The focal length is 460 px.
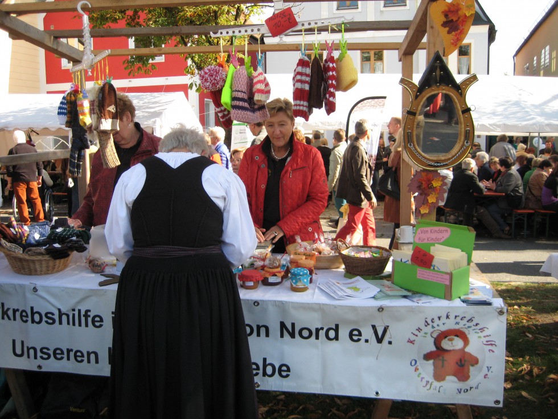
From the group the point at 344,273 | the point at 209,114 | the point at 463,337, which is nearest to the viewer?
the point at 463,337

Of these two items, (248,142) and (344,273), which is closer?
(344,273)

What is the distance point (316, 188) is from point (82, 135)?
5.93 ft

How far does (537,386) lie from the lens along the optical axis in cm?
310

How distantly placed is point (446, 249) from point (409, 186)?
58 centimetres

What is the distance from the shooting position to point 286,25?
3096 mm

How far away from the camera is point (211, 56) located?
10.4m

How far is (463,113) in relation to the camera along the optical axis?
8.71 ft

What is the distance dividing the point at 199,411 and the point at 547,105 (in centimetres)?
979

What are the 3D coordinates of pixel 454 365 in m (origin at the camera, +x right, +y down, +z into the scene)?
(0.82, 0.73, 2.17)

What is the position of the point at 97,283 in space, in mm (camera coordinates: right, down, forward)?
(-983, 400, 2498)

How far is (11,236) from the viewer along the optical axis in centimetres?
282

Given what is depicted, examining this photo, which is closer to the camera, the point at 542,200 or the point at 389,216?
the point at 389,216

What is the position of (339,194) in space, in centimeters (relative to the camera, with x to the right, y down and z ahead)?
(72, -18, 552)

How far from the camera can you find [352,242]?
4.49 metres

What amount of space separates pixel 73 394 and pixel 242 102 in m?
2.13

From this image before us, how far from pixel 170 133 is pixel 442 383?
170 cm

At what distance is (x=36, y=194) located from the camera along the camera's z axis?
27.5 ft

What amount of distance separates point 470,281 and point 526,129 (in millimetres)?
7390

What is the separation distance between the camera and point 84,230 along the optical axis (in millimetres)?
2945

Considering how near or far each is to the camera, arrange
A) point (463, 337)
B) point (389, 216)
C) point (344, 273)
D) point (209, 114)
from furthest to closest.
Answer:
point (209, 114) > point (389, 216) > point (344, 273) > point (463, 337)

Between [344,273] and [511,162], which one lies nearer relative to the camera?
[344,273]

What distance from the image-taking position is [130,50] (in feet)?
14.3
